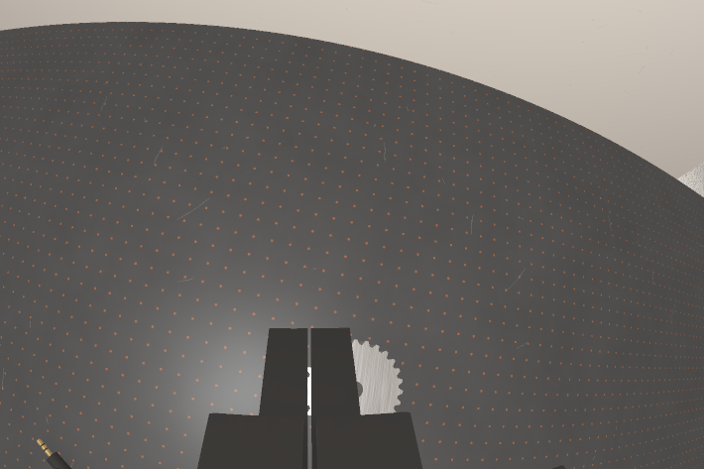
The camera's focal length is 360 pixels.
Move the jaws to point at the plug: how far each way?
left 6.0 in; down 4.2 in
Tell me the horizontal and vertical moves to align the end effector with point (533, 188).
right 6.9 in; up 0.1 in
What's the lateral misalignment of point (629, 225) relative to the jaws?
right 11.8 in
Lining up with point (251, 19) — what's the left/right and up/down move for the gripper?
left 2.8 in; up 5.3 in
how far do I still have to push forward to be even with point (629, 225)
roughly 5.3 in
